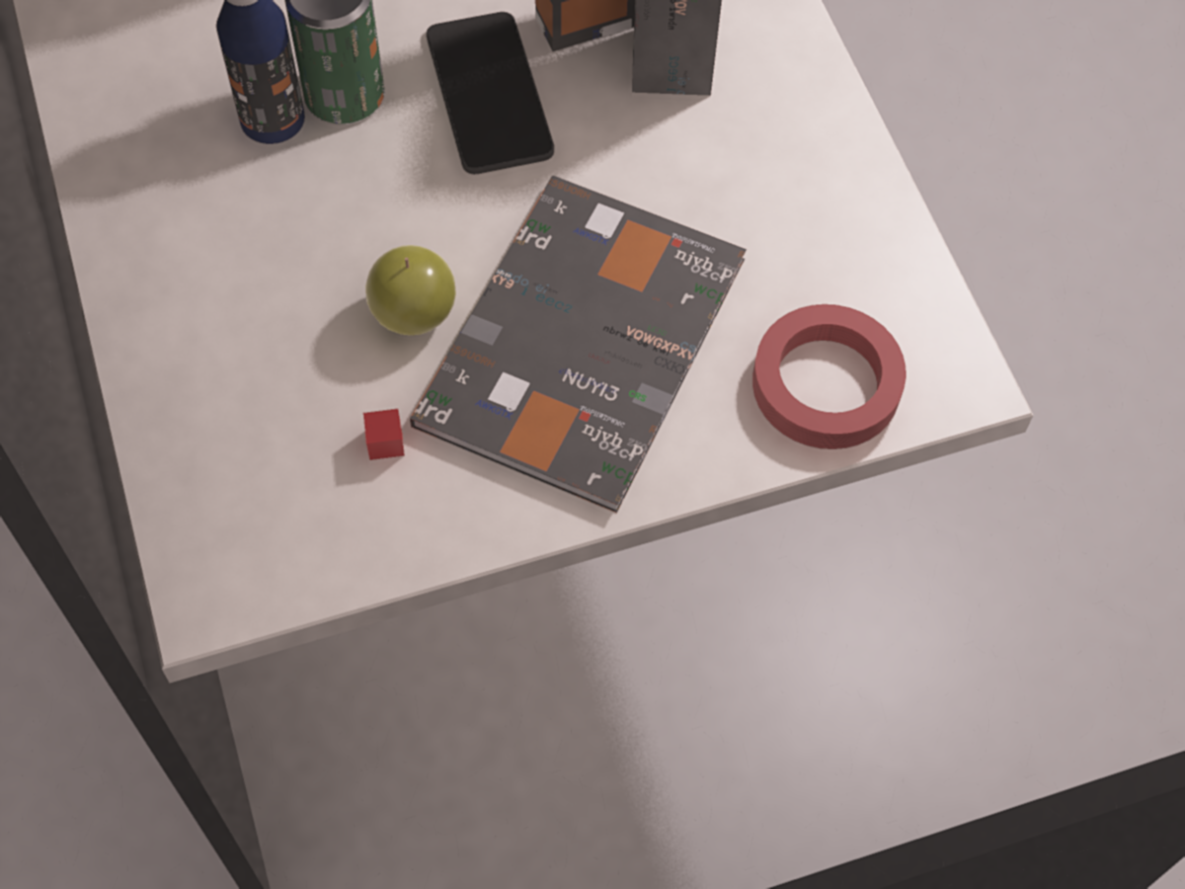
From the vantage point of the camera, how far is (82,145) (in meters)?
1.405

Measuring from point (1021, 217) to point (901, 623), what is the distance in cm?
57.0

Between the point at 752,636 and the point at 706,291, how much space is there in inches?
25.01

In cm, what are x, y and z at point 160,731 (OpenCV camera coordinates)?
(-31.2, 20.7, 126.1)

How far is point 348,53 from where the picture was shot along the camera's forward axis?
134.4 cm

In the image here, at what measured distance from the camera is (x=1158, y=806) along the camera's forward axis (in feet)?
3.502

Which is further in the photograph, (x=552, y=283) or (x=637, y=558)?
(x=637, y=558)

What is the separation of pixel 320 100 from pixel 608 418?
361mm

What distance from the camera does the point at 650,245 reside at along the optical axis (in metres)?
1.351

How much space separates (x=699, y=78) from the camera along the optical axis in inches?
55.92

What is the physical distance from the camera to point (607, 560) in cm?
191.2

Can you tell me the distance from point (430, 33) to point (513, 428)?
386mm

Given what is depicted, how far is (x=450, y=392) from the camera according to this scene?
1.285m

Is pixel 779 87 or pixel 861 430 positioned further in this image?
pixel 779 87

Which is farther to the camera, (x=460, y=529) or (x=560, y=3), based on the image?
(x=560, y=3)

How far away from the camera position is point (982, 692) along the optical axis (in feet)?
6.056

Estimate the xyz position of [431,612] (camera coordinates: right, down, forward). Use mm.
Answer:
(-174, 181, 1879)
